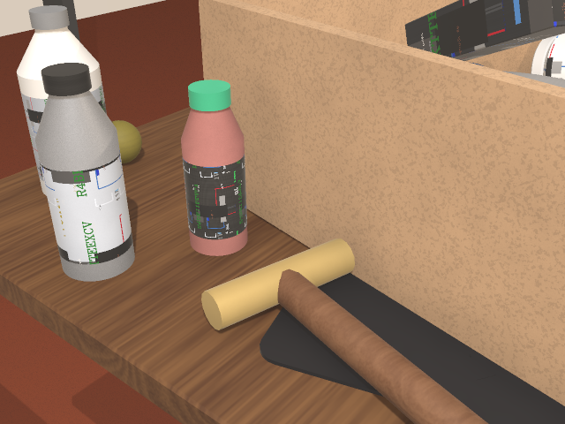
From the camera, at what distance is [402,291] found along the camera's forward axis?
1.418 ft

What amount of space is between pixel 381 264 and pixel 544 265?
0.124 metres

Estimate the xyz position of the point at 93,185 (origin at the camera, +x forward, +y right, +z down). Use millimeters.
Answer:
(432, -128, -18)

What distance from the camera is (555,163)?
0.314 m

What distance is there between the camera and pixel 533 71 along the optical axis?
72.2 centimetres

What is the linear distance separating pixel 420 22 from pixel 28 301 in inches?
15.34

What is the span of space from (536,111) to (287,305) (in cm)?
19.3

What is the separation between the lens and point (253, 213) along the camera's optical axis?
0.553m

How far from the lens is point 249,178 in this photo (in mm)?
535

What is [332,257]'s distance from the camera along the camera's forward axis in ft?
1.464

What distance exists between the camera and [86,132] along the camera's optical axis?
418 mm

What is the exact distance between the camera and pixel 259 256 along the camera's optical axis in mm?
494

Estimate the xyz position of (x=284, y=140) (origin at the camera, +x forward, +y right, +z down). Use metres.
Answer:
(0.479, 0.002, -0.054)

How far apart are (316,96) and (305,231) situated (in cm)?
11.3

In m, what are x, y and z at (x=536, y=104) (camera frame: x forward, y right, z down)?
(0.311, 0.124, -0.052)

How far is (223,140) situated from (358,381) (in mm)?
190

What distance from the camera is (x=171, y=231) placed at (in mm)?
527
